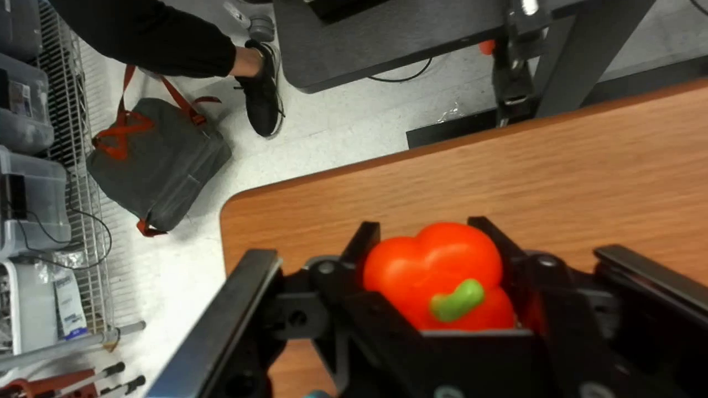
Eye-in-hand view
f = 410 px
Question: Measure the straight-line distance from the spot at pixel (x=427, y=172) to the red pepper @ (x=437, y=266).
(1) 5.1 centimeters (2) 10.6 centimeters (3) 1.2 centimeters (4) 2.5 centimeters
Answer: (2)

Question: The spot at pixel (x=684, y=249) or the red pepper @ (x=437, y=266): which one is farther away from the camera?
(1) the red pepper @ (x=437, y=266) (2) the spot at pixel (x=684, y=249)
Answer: (2)

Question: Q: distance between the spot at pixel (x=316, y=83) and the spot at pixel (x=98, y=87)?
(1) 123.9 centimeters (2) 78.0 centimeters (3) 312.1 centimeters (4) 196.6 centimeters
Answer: (1)

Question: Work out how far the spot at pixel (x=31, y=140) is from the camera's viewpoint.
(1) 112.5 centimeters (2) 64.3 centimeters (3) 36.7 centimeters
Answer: (1)

